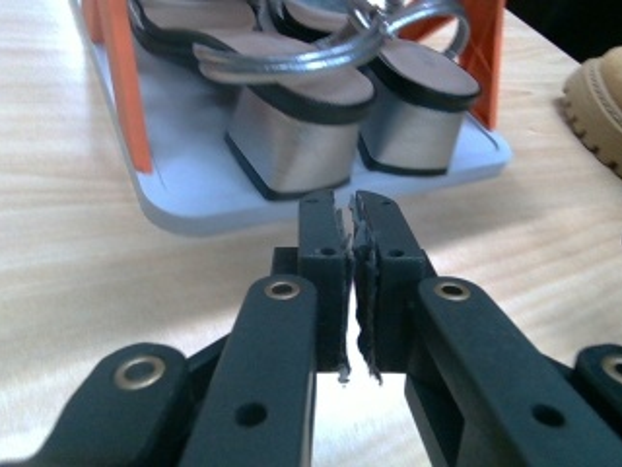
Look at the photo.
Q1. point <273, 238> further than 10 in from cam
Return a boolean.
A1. false

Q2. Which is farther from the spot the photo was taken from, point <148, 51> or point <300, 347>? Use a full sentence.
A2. In terms of distance to the camera, between point <148, 51> and point <300, 347> the larger belongs to point <148, 51>.

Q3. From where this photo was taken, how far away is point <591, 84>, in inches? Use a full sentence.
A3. The estimated depth of point <591, 84> from the camera is 13.8 in.

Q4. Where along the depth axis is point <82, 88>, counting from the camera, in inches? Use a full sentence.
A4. By my estimate, point <82, 88> is 9.0 in from the camera.

